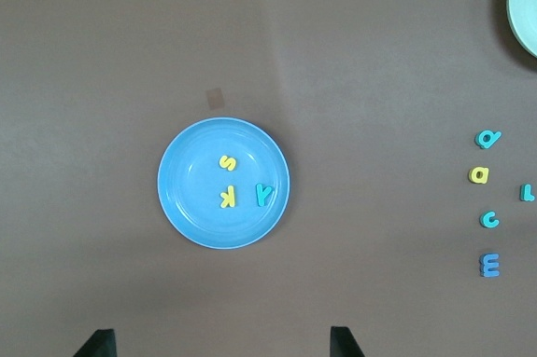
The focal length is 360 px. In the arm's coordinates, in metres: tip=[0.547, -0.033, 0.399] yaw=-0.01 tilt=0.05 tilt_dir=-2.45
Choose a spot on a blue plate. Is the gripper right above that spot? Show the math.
Blue plate: pixel (195, 179)
Where the gripper would land: (251, 206)
Error right in the picture ≈ -0.086 m
Error up in the picture ≈ 0.044 m
Picture right, in the arm's axes = (cos(yaw), sin(yaw)) = (cos(-0.01), sin(-0.01)) = (1.000, -0.010)
Picture up, in the arm's axes = (-sin(yaw), cos(yaw)) = (0.010, 1.000)
Move = error right · picture right + error up · picture up = -0.086 · (1.000, -0.010) + 0.044 · (0.010, 1.000) = (-0.086, 0.045) m
New position = tip + move = (0.547, -0.033) + (-0.086, 0.045) = (0.461, 0.012) m
Length of the move = √((-0.086)² + 0.045²) = 0.097 m
Lined up (within 0.02 m)? 0.097 ≥ 0.02, so no
